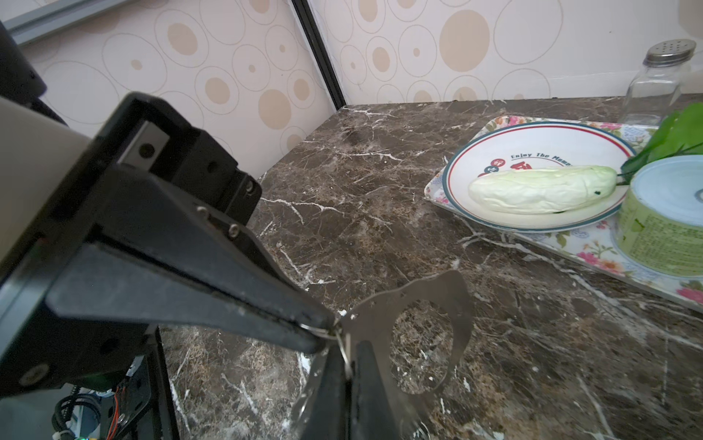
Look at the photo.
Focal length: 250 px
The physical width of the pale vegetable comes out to 45 mm.
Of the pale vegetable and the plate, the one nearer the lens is the pale vegetable.
